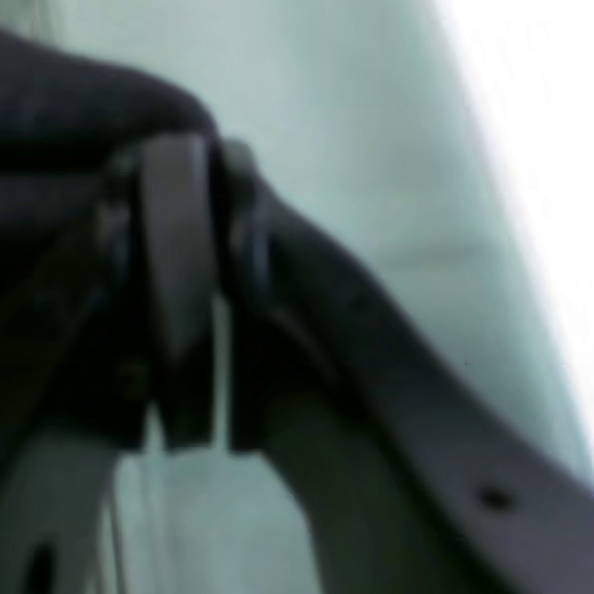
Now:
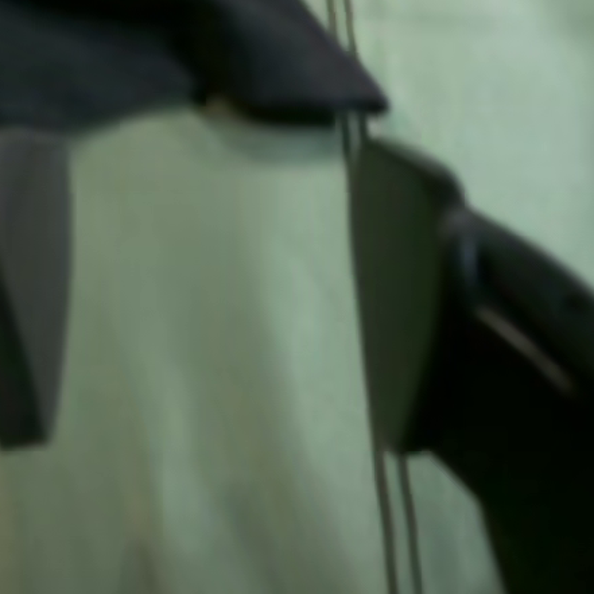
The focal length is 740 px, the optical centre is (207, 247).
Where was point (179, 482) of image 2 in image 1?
out of view
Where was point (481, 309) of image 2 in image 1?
on the gripper
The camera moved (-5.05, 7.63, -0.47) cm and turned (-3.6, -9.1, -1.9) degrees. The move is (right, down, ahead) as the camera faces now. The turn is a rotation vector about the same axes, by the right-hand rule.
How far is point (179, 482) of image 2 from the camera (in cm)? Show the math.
Same point in image 1: out of view, so can't triangulate
Depth by eye ≈ 20.9 cm
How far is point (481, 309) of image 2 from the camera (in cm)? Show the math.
Same point in image 1: it moves with the camera, so can't triangulate
Depth by eye ≈ 8.0 cm
